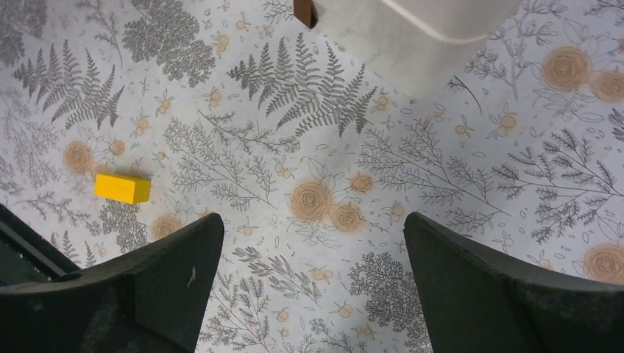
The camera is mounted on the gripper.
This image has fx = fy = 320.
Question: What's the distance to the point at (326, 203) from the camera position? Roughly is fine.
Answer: 33 cm.

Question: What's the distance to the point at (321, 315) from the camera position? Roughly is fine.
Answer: 34 cm.

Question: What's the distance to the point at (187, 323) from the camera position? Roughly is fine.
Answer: 11 cm.

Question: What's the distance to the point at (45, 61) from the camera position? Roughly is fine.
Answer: 38 cm.

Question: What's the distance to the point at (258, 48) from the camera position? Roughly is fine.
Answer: 33 cm.

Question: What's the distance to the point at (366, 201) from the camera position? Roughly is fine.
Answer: 32 cm.

